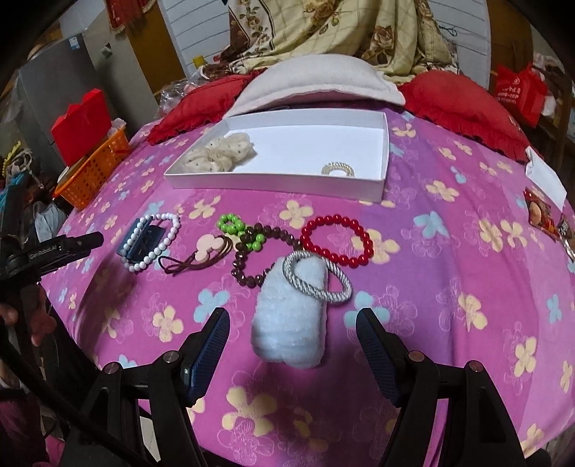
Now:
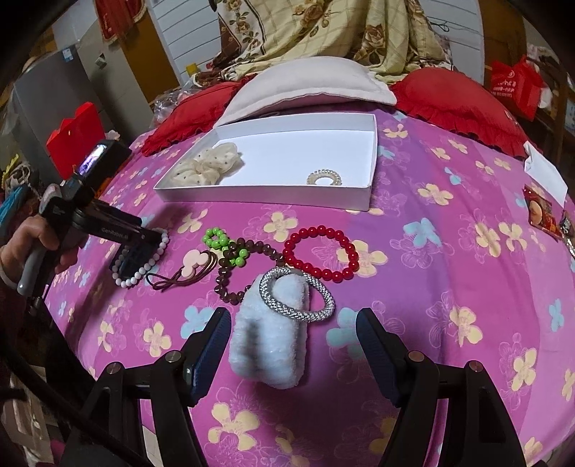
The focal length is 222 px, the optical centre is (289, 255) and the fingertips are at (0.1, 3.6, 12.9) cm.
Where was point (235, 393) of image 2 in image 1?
[252, 377]
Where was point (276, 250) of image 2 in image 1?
[293, 236]
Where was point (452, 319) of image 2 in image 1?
[460, 304]
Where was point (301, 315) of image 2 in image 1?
[324, 295]
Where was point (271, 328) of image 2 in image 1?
[295, 307]
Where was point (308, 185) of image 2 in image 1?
[322, 176]
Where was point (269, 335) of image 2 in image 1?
[293, 314]
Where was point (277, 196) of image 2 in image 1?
[292, 185]
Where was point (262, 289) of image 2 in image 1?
[286, 270]
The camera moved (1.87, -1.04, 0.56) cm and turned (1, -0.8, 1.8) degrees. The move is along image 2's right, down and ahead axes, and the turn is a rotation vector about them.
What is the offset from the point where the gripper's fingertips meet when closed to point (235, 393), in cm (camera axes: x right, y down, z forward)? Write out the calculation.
Match in image 1: (252, 377)
Lens distortion: too large to triangulate
Depth ≈ 14.7 cm
Right of the camera ≈ -4.3 cm
Down from the camera ≈ 11.0 cm
From the fingertips = (right, down, depth) − fingertips = (-4.3, 11.0, 14.7) − (0.1, 3.6, 12.9) = (-4.4, 7.4, 1.8) cm
Between the fingers? no
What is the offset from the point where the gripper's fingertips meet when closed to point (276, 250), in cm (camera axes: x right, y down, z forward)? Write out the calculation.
Match in image 1: (293, 236)
Lens distortion: small
Corrected for the turn = (293, 236) rotated by (-1, 0.8, -1.8) degrees = (296, 240)
Parallax in x = 296 − 276 = 20 px
Pixels from centre = 296 − 289 = 7 px
Depth = (focal length × move right − pixels from centre × move ahead) ÷ parallax = (222 × 1.87 − 7 × 0.56) ÷ 20 = (415.14 − 3.92) ÷ 20 = 411.22 ÷ 20 = 20.6 cm
Right of the camera = (x − centre x) × depth ÷ focal length = (276 − 289) × 20.6 ÷ 222 = -1.2 cm
Down from the camera = (y − centre y) × depth ÷ focal length = (250 − 255) × 20.6 ÷ 222 = -0.5 cm
From the fingertips = (right, down, depth) − fingertips = (-1.2, -0.5, 20.6) − (0.1, 3.6, 12.9) = (-1.3, -4.1, 7.7) cm
Between the fingers? no
